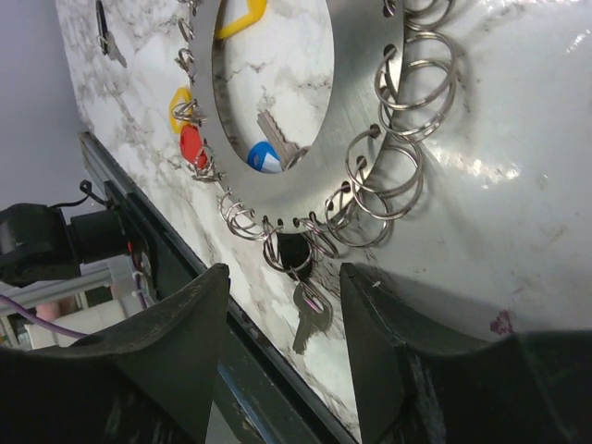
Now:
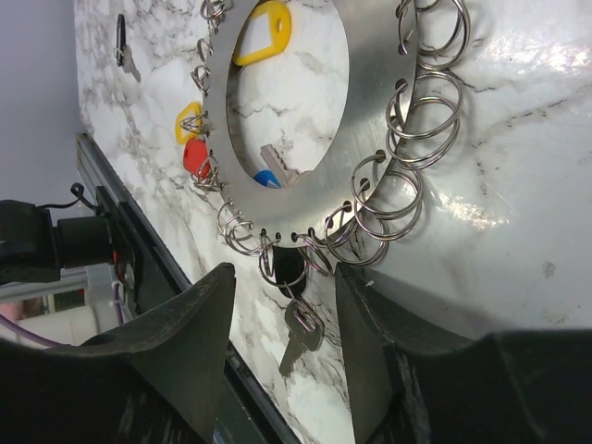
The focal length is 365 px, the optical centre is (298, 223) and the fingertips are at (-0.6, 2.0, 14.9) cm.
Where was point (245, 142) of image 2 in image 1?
[230, 108]
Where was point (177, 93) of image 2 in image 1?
[161, 70]
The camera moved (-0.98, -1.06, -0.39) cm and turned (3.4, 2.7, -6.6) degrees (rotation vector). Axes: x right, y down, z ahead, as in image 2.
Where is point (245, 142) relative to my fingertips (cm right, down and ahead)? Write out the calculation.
In image 1: (230, 108)
Lens distortion: small
Corrected for the turn = (230, 108) rotated by (-3.4, -2.7, 6.6) degrees = (226, 123)
Shift in x = 226 - 245 = -19 px
Pixels from centre = 226 - 298 = -72 px
Depth = (focal length × move right - pixels from centre × move ahead) / shift = (365 × (-0.98) - (-72) × (-0.39)) / (-19) = (-357.7 - 28.08) / (-19) = -385.78 / (-19) = 20.3 cm
Right of the camera = (x - centre x) × depth / focal length = (245 - 298) × 20.3 / 365 = -2.9 cm
Down from the camera = (y - centre y) × depth / focal length = (142 - 223) × 20.3 / 365 = -4.5 cm
Offset = (right, down, depth) - fingertips = (-2.9, -4.5, 20.3) - (-0.6, 2.0, 14.9) = (-2.3, -6.5, 5.4) cm
Would the fingertips close on that exact spot? no
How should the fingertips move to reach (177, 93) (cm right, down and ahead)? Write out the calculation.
In image 1: (161, 70)
Lens distortion: small
Corrected for the turn = (161, 70) rotated by (-3.4, -2.7, 6.6) degrees = (162, 77)
Shift in y = 77 - 93 = -16 px
Pixels from centre = 77 - 223 = -146 px
Depth = (focal length × move down - pixels from centre × move ahead) / shift = (365 × (-1.06) - (-146) × (-0.39)) / (-16) = (-386.9 - 56.94) / (-16) = -443.84 / (-16) = 27.7 cm
Right of the camera = (x - centre x) × depth / focal length = (177 - 298) × 27.7 / 365 = -9.2 cm
Down from the camera = (y - centre y) × depth / focal length = (93 - 223) × 27.7 / 365 = -9.9 cm
Offset = (right, down, depth) - fingertips = (-9.2, -9.9, 27.7) - (-0.6, 2.0, 14.9) = (-8.6, -11.9, 12.8) cm
Would the fingertips close on that exact spot? no
